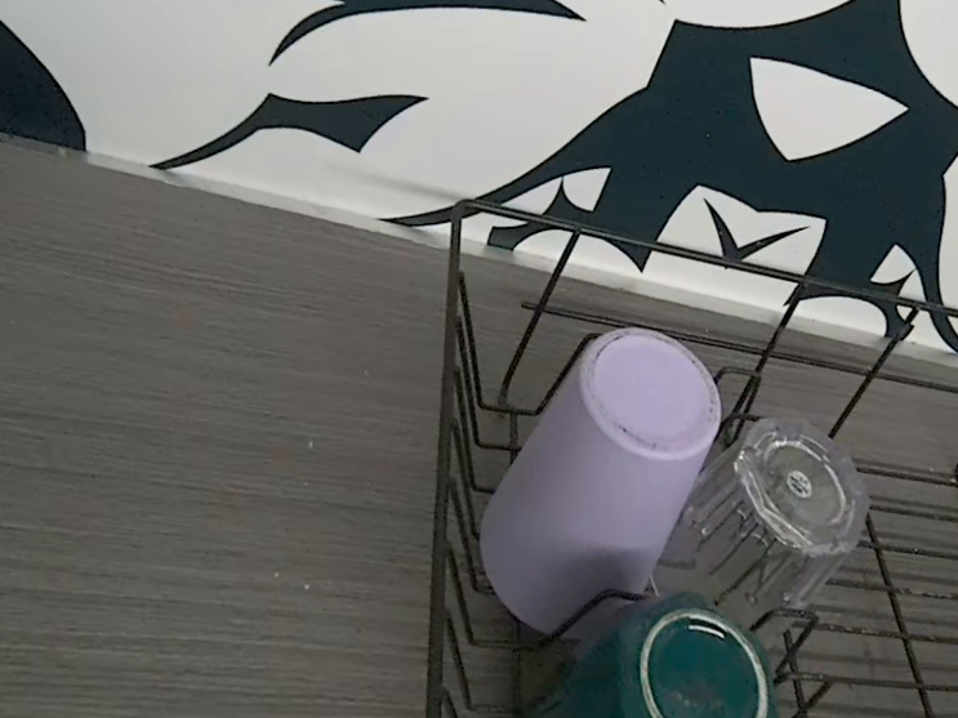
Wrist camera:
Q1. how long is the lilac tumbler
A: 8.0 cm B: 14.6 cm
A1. B

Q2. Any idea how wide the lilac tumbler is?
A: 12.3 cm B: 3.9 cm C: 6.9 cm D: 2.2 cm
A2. C

